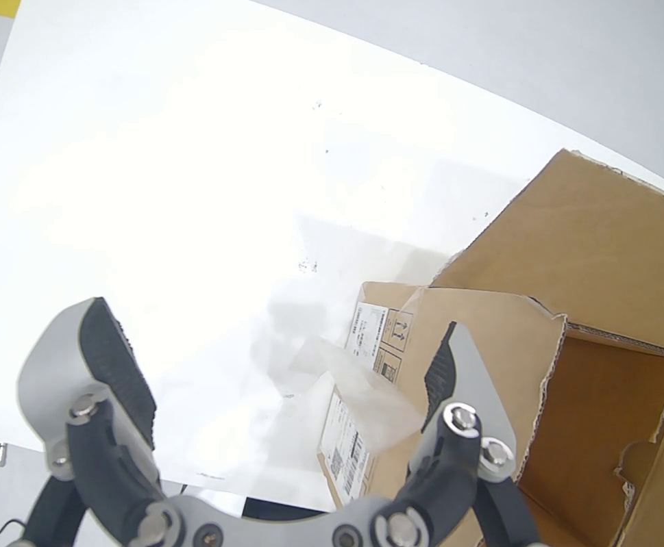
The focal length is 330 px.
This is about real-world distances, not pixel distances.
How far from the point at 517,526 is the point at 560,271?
0.222 meters

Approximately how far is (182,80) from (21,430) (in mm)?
466

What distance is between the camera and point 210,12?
1.244ft

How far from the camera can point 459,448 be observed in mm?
79

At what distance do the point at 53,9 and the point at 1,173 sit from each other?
0.649 feet

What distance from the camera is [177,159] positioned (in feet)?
1.211

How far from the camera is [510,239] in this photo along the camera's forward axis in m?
0.229

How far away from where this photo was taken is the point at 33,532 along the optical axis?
0.175 feet

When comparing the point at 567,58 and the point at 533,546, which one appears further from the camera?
the point at 567,58

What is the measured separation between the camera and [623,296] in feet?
0.889

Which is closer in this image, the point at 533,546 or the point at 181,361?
the point at 533,546

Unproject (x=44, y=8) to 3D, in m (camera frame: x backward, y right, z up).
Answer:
(-0.331, -0.325, 0.310)

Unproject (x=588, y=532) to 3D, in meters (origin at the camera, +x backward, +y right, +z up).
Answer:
(-0.356, 0.294, -0.289)

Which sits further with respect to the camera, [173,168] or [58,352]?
[173,168]

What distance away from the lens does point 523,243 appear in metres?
0.230

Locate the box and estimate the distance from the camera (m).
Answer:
(607,383), 0.405 m

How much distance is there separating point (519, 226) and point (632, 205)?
55mm

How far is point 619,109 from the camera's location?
4.391 ft
